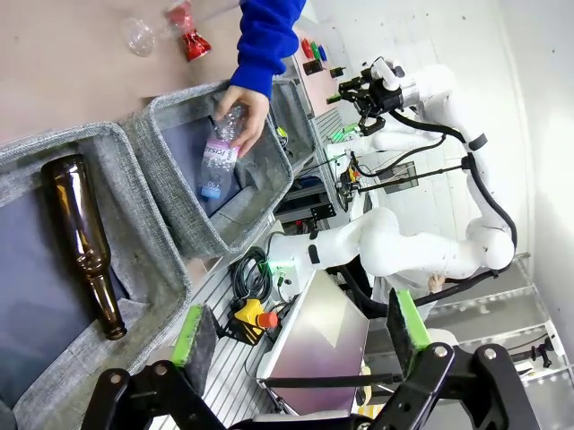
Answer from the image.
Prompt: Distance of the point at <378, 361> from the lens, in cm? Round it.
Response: 292 cm

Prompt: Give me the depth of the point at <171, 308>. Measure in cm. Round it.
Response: 35 cm

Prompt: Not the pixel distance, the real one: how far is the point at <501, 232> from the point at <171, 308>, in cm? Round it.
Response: 76 cm

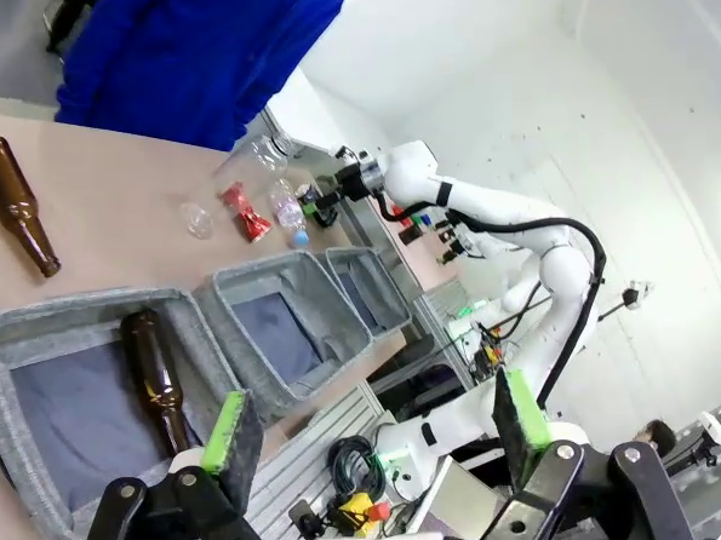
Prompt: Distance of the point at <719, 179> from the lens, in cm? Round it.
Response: 208 cm

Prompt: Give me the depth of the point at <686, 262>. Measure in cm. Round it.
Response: 281 cm

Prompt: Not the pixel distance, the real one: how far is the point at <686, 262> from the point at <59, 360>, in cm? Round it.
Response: 379 cm

